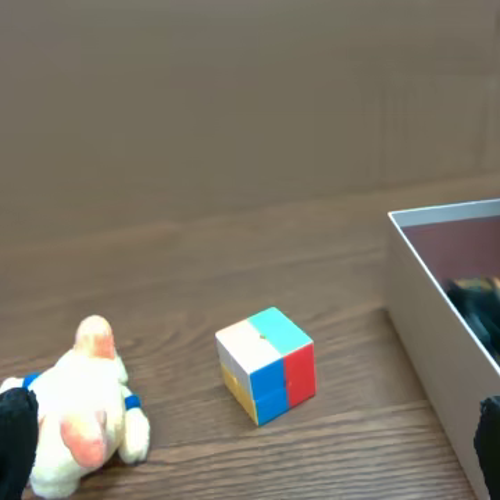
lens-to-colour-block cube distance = 0.29 meters.
